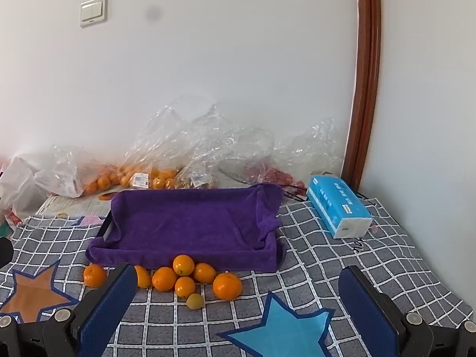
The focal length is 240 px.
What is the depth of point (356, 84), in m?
0.611
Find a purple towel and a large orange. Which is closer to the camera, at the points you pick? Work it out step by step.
Purple towel: at (225, 228), depth ≈ 47.1 cm
Large orange: at (227, 286), depth ≈ 32.4 cm
Comparison: 32.4 < 47.1
Answer: large orange
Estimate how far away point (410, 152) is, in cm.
47.9
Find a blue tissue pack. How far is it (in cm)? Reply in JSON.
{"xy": [343, 214], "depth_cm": 42.3}
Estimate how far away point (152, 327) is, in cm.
28.2
